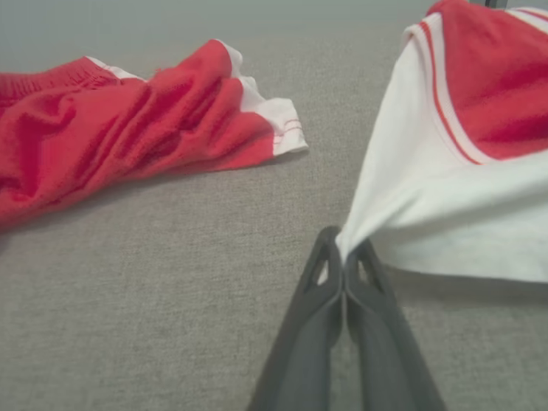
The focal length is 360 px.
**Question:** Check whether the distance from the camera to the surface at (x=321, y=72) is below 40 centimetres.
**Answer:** Yes.

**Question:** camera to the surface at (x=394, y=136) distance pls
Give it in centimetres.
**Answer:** I'd say 11.3 centimetres.

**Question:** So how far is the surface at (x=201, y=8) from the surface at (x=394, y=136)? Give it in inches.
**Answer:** I get 22.8 inches.

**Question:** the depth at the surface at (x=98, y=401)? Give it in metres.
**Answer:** Approximately 0.125 metres.

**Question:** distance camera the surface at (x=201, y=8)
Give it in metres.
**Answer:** Estimated at 0.595 metres.

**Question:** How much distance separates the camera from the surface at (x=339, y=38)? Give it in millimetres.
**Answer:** About 282 millimetres from the camera.

